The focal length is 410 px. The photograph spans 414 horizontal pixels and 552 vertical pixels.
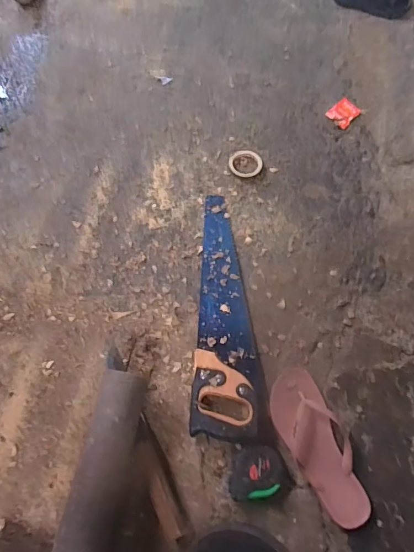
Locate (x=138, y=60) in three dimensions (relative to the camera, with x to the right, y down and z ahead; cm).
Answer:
(-16.5, -52.1, 98.3)

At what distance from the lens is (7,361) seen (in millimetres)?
721

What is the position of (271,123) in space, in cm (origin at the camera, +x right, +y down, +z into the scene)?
(14.1, -33.6, 89.2)

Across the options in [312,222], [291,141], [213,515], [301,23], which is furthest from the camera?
[301,23]

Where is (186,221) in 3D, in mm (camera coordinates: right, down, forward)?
(-40, -109, 811)

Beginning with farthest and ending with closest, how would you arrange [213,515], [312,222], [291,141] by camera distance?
[291,141], [312,222], [213,515]

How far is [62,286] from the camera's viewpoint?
2.531 feet

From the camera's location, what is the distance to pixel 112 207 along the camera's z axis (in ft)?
2.725

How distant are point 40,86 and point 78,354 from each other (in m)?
0.651

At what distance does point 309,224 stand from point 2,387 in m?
0.634

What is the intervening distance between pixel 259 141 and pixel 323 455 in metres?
0.626

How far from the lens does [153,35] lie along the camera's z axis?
100.7 cm

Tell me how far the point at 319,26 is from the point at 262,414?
2.978 feet

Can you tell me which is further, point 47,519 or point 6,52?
point 6,52

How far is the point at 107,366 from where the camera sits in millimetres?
707

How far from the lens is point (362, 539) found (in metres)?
0.577

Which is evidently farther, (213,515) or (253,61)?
(253,61)

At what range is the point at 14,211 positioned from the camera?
2.701 ft

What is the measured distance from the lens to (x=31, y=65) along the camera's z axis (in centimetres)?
98.0

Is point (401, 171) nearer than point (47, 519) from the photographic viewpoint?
No

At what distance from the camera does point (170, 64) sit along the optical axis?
0.973 metres

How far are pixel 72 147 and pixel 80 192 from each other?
0.120m

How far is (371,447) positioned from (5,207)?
0.805 meters
